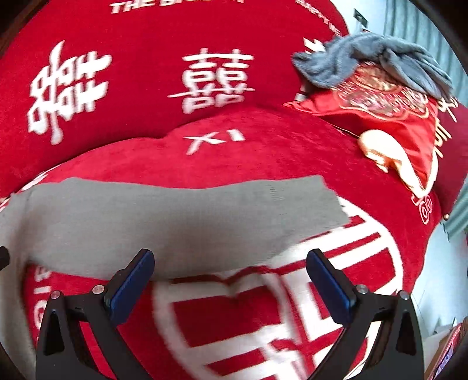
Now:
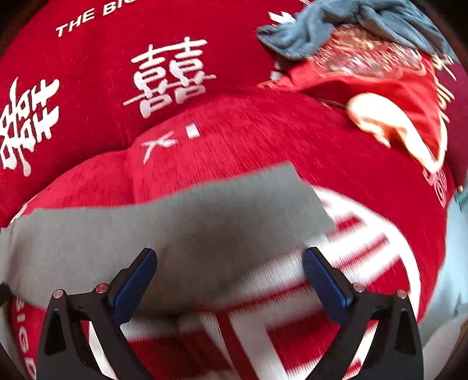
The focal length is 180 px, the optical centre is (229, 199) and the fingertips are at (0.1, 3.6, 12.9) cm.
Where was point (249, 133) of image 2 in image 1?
[285, 147]
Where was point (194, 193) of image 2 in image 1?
[250, 186]
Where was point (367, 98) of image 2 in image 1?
[375, 134]
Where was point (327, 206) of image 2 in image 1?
[344, 208]
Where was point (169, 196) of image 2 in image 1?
[226, 186]
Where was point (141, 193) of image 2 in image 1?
[192, 179]
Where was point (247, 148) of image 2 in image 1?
[285, 159]
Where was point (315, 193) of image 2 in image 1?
[336, 198]
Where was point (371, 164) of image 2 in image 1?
[372, 184]
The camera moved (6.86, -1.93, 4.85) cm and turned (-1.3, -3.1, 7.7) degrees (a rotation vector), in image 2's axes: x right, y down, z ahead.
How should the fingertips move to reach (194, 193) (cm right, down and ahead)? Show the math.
Match in image 1: (250, 186)
Lens distortion: small
With the camera's turn undone = (250, 186) rotated by (1.3, 3.1, -7.7) degrees = (258, 178)
Shift in x = 258 − 194 = 64 px
Pixels from centre = 258 − 229 = 29 px
Depth = (focal length × move right − pixels from centre × move ahead) ÷ shift = (180 × 6.86 − 29 × 4.85) ÷ 64 = (1234.8 − 140.65) ÷ 64 = 1094.15 ÷ 64 = 17.1 cm
Right of the camera = (x − centre x) × depth ÷ focal length = (194 − 229) × 17.1 ÷ 180 = -3.3 cm
Down from the camera = (y − centre y) × depth ÷ focal length = (193 − 199) × 17.1 ÷ 180 = -0.6 cm
Offset = (right, down, depth) − fingertips = (-3.3, -0.6, 17.1) − (0.1, 3.6, 12.9) = (-3.4, -4.2, 4.2) cm
Between the fingers? no
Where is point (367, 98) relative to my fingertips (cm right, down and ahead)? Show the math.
Match in image 1: (375, 134)
Lens distortion: too large to triangulate
Depth ≈ 16.5 cm
Right of the camera ≈ 19.2 cm
Down from the camera ≈ -14.1 cm
Offset = (right, down, depth) − fingertips = (19.2, -14.1, 16.5) − (0.1, 3.6, 12.9) = (19.1, -17.7, 3.6) cm
Between the fingers? no
